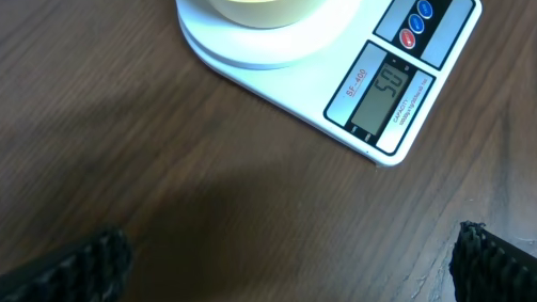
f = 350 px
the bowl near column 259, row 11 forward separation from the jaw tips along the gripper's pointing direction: 0.15 m
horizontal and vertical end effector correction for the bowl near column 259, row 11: Left by 0.02 m; up by 0.04 m
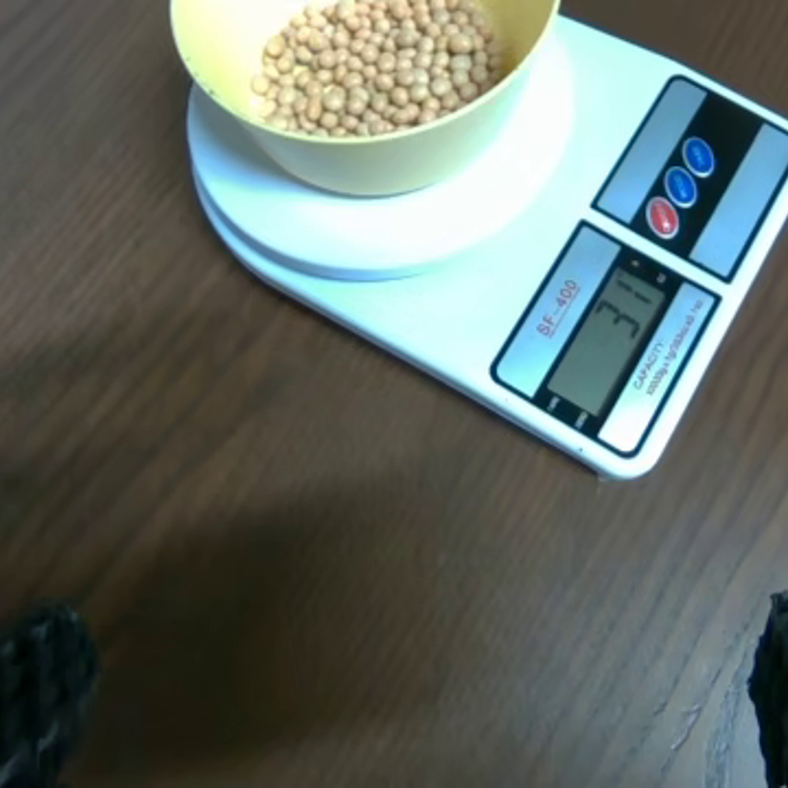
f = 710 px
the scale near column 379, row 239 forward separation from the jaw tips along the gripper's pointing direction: 0.17 m
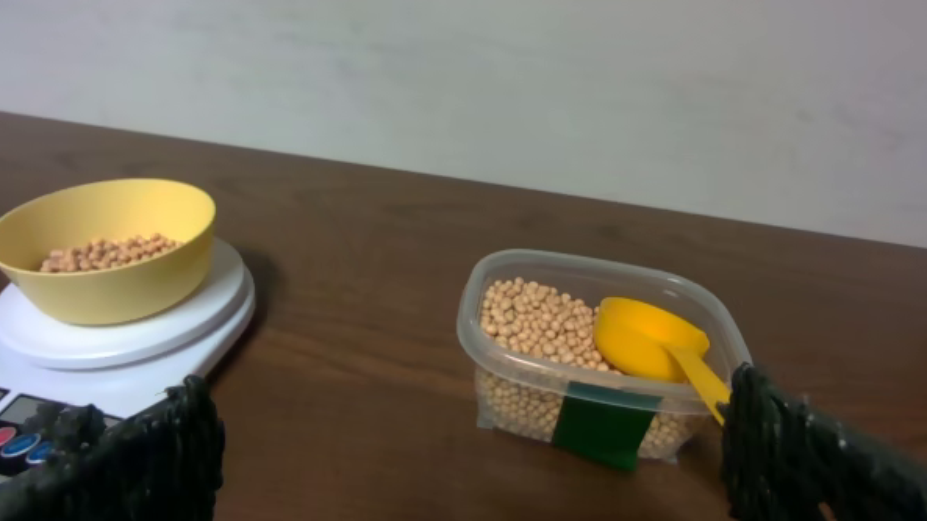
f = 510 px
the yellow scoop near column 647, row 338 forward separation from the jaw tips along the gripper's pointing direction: 0.16 m
